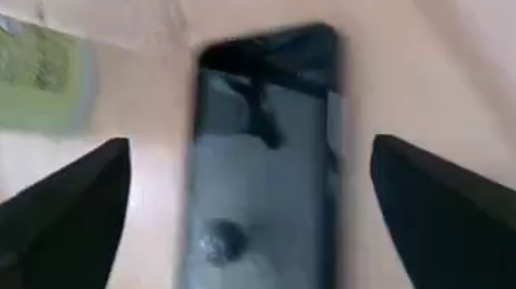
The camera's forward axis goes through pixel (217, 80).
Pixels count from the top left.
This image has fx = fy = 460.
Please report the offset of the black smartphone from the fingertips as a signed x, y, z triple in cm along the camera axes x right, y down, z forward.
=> (0.5, 6.2, 6.7)
